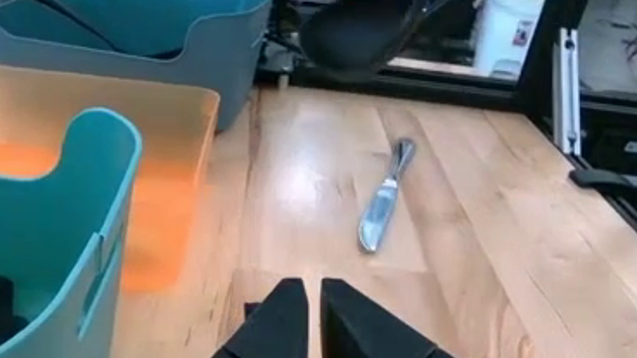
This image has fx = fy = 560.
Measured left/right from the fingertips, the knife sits 0.075 metres to the right.
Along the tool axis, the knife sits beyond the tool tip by 0.310 metres.
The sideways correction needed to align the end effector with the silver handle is 0.121 metres to the right.
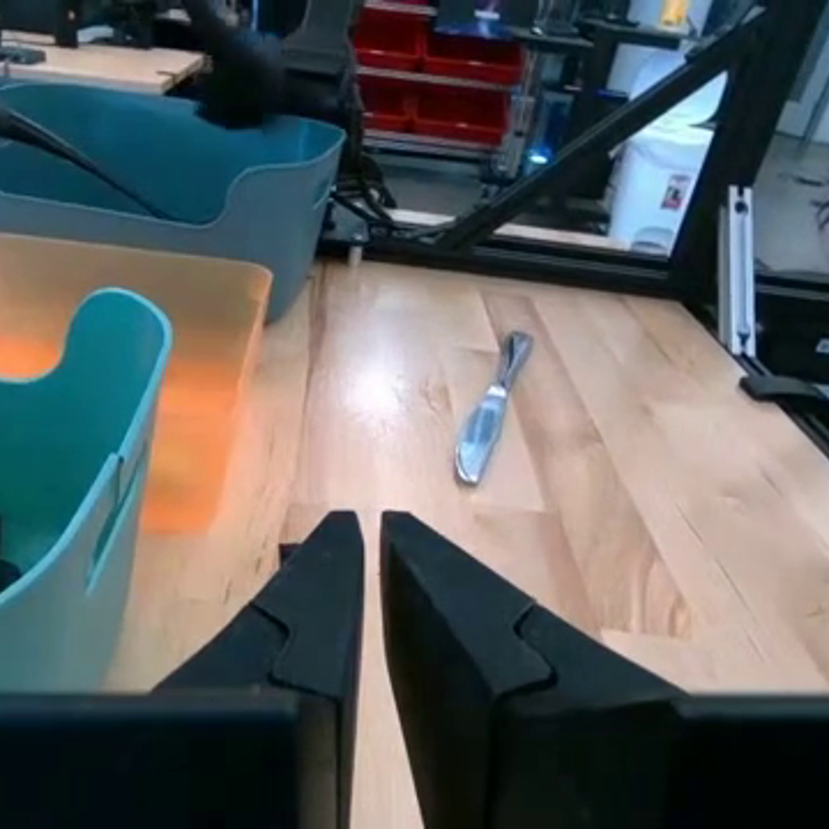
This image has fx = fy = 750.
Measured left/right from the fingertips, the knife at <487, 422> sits 0.096 metres to the right.
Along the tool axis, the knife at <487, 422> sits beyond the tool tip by 0.318 metres.
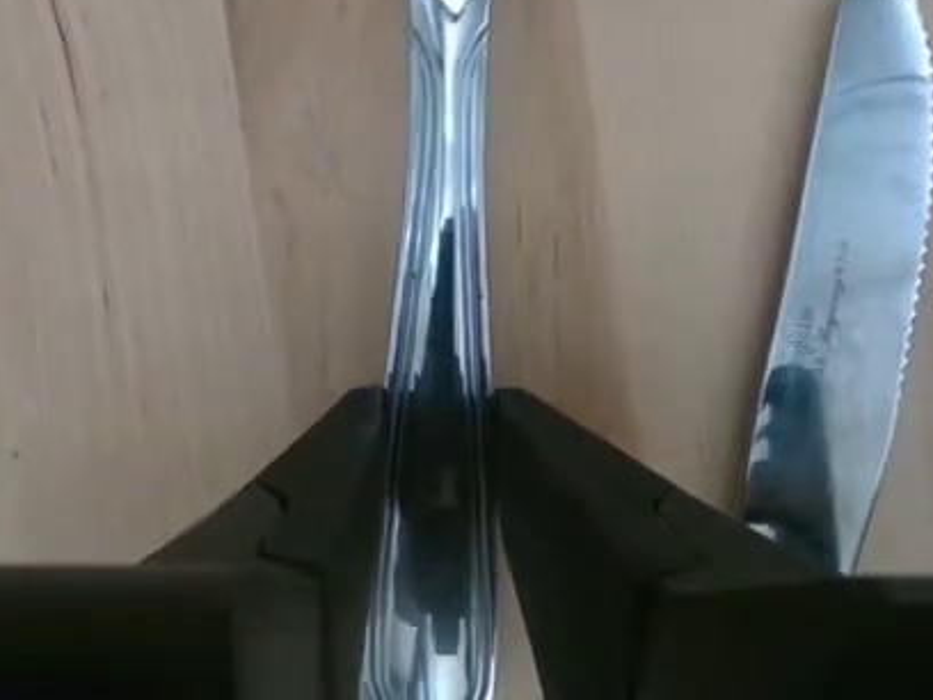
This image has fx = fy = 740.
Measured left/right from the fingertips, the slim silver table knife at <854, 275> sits 0.046 metres to the right.
